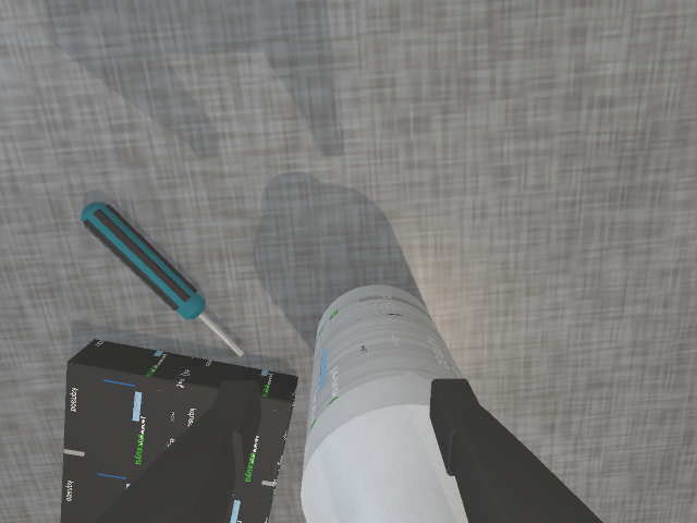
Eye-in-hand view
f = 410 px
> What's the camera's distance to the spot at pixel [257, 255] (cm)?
about 22.1cm
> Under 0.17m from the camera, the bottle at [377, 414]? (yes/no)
yes
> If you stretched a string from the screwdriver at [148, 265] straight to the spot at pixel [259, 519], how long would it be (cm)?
about 15.9cm
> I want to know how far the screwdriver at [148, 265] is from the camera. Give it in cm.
about 20.5cm
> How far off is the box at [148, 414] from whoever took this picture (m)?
about 0.216m
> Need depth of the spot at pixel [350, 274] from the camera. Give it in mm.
about 225mm
